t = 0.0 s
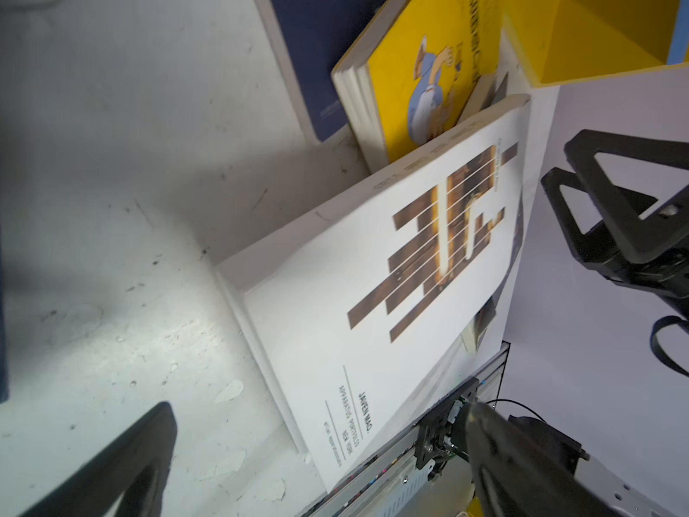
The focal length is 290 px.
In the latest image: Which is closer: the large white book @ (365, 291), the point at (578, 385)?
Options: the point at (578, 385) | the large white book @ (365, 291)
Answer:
the large white book @ (365, 291)
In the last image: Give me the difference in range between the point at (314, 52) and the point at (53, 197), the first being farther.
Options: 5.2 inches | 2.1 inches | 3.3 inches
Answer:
2.1 inches
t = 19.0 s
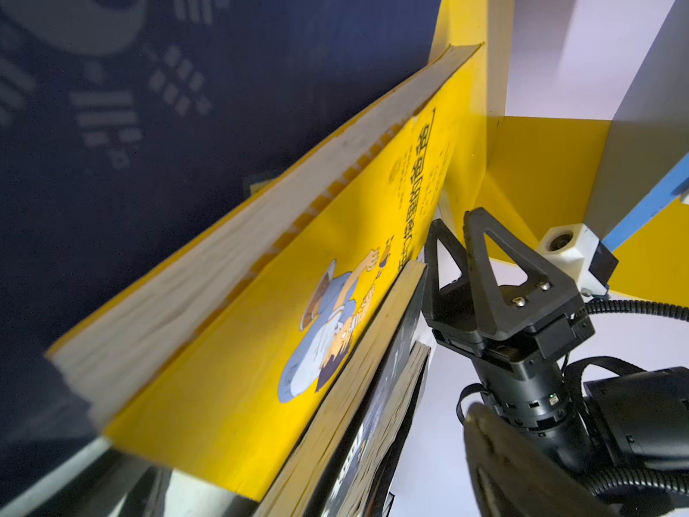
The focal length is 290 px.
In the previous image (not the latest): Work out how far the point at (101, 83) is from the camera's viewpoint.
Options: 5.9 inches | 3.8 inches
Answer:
3.8 inches
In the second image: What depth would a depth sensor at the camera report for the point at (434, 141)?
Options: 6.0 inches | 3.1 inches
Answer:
6.0 inches
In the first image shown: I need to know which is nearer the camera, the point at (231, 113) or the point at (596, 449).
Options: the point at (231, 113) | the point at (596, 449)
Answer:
the point at (231, 113)
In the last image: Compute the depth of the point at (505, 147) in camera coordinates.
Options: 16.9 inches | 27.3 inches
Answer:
16.9 inches
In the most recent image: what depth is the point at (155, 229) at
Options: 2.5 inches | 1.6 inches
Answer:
2.5 inches
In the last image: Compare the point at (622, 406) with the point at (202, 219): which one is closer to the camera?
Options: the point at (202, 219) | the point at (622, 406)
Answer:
the point at (202, 219)
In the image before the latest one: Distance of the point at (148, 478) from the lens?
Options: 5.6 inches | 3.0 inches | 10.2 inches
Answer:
3.0 inches
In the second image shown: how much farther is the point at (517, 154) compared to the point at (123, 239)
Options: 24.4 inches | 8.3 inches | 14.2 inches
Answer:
14.2 inches
